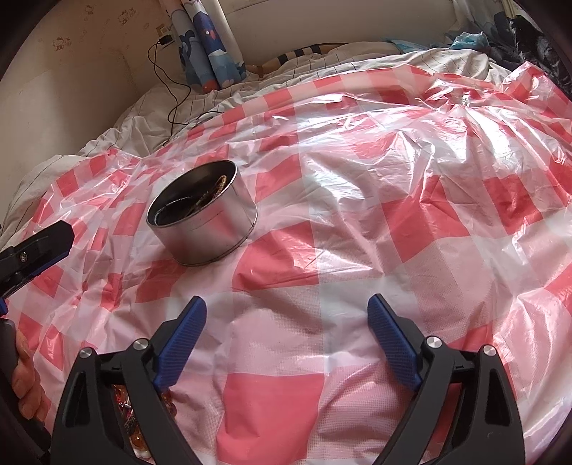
Input: i need the depth for the spot at (135, 304)
[centimetres] Answer in a sentence.
Output: The camera's distance to the spot at (135, 304) comes out to 17 cm.
Input: Tell me the distance from the viewpoint to the spot at (307, 181). [centimetres] Answer in a sentence.
Output: From where the picture was taken, the spot at (307, 181) is about 19 cm away.
Input: Which one is farther, camera-wise: the spot at (261, 177) or the spot at (157, 257)? Answer in a sentence.
Output: Given the spot at (261, 177) and the spot at (157, 257), the farther one from the lens is the spot at (261, 177).
